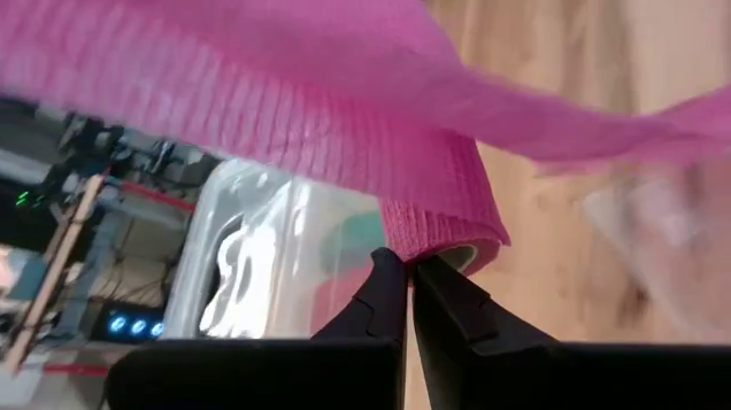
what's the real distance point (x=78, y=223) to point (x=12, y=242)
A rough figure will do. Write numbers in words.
seventy-six centimetres
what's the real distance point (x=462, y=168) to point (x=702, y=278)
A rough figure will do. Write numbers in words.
twenty-two centimetres
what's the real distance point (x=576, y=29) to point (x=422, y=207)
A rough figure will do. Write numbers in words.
thirty-four centimetres
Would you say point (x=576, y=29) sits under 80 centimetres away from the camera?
yes
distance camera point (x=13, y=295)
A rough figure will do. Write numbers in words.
two hundred forty-eight centimetres
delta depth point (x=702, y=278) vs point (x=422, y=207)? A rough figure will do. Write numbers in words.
twelve centimetres
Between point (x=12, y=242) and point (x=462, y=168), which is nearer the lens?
point (x=462, y=168)
